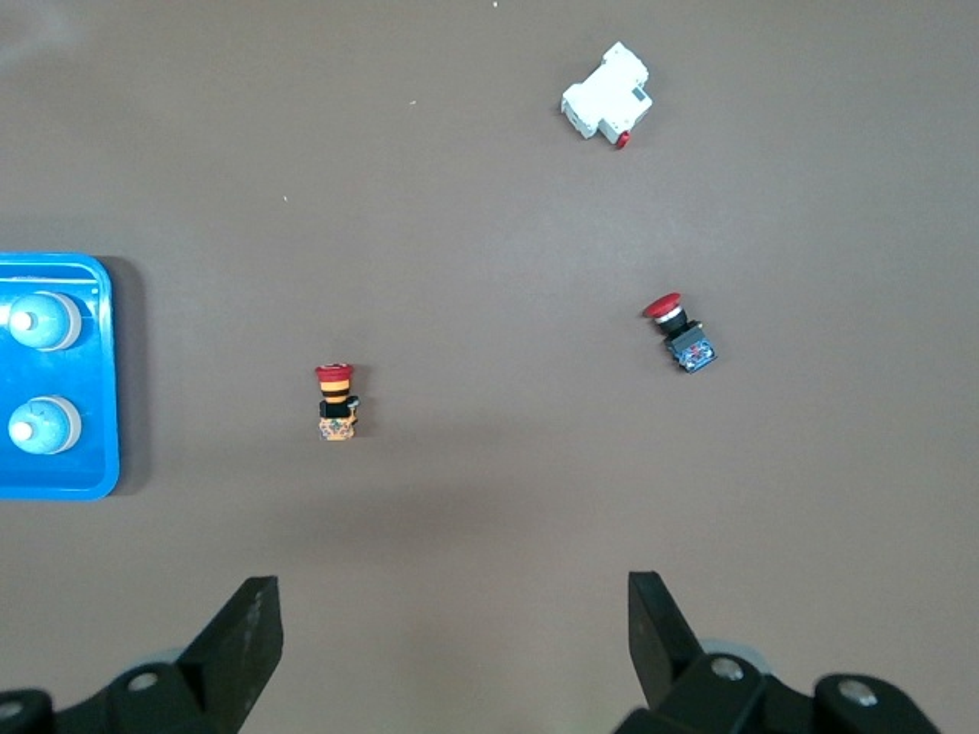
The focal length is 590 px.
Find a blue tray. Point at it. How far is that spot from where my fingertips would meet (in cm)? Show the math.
Where the fingertips would meet: pixel (454, 584), depth ≈ 16.4 cm
Blue tray: pixel (77, 373), depth ≈ 65.0 cm
Forward = object depth − fingertip depth = 65.0 − 16.4 = 48.6 cm
Right of the fingertips ≈ -45.0 cm
Down from the fingertips ≈ -5.5 cm
Total distance = √(forward² + right² + down²) = √(48.6² + (-45.0)² + (-5.5)²) = 66.5 cm
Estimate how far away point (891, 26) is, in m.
0.576
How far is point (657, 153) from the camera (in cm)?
59.9
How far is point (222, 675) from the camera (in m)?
0.118
